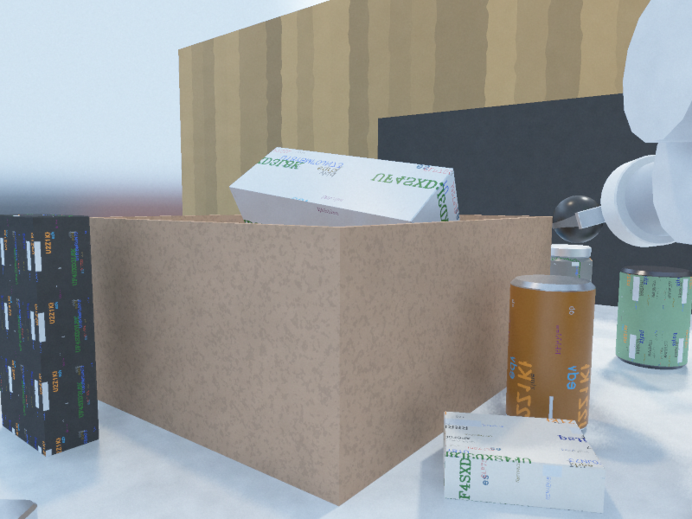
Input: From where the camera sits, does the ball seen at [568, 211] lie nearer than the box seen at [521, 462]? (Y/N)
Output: N.
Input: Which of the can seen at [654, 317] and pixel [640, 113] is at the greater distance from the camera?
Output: The can seen at [654, 317].
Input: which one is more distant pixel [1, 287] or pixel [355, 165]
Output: Pixel [355, 165].
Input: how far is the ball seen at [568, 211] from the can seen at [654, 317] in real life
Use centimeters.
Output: 14.9 centimetres.
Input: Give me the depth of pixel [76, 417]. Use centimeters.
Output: 40.2 centimetres.
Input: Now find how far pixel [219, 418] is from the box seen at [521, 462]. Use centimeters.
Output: 21.0 centimetres.
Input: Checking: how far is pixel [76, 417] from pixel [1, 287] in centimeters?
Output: 11.8 centimetres.
